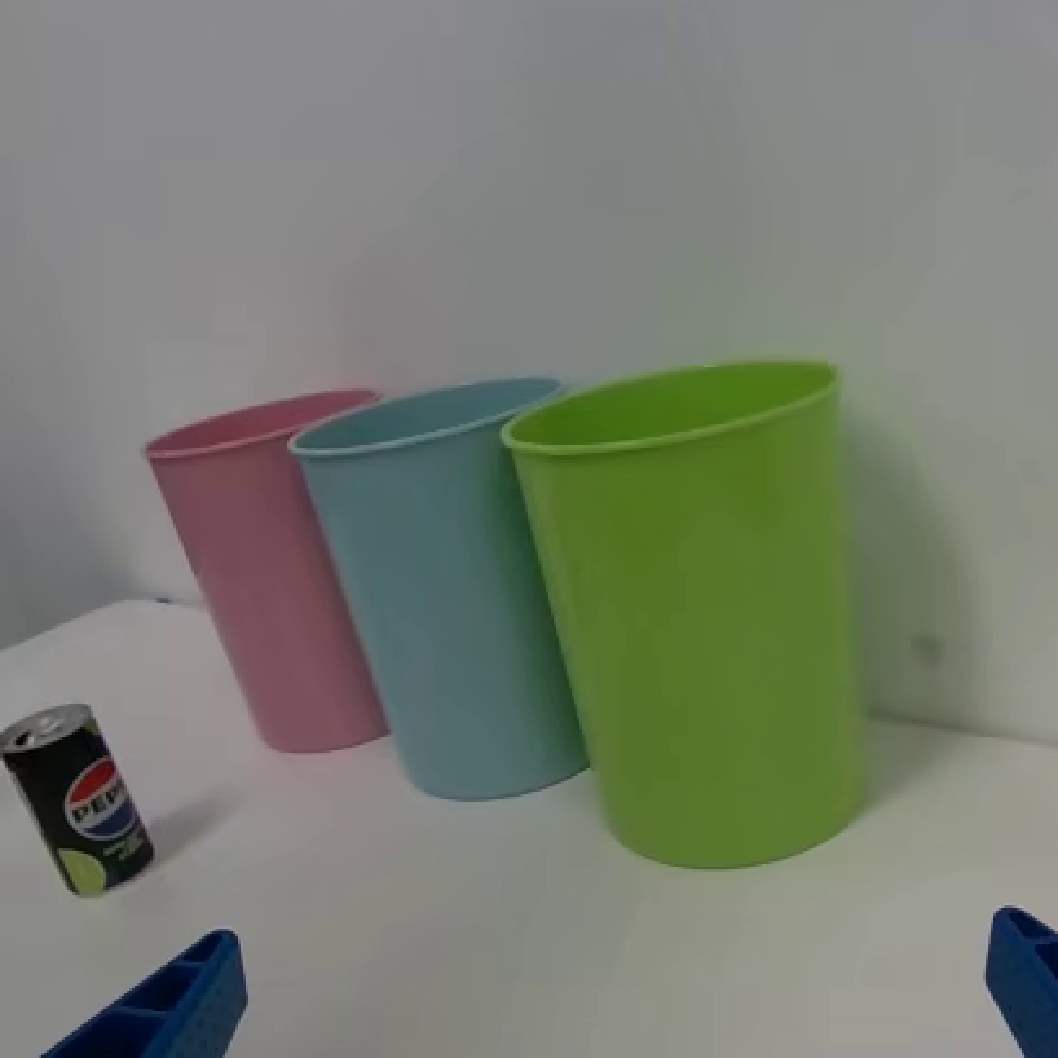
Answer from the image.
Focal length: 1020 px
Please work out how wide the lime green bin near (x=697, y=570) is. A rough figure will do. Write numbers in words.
Fourteen centimetres
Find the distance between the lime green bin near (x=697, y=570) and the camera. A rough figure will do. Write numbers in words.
Forty-four centimetres
